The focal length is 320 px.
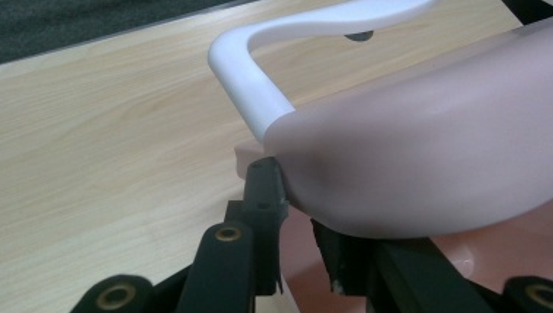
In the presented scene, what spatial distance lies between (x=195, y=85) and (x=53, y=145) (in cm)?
16.2

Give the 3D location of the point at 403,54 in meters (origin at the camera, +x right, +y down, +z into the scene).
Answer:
(0.168, -0.135, 0.431)

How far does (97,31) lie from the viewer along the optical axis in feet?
3.72

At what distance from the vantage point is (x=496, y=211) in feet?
0.21

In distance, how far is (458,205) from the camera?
65 mm

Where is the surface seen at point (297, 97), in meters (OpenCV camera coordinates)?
(0.025, -0.071, 0.383)

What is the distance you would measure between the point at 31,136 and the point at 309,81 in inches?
12.29

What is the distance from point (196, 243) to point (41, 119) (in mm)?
214

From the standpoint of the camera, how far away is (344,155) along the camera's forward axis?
0.228ft

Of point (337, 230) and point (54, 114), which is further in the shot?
point (54, 114)

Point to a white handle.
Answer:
(302, 24)

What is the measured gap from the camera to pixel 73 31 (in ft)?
3.67

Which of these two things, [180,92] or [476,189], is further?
[180,92]

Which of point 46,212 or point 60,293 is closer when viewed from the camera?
point 60,293

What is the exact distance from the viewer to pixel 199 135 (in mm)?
347

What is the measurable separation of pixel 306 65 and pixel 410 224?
35.8cm

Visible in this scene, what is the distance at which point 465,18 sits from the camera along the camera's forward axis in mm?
475

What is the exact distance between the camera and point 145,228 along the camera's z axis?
301 mm
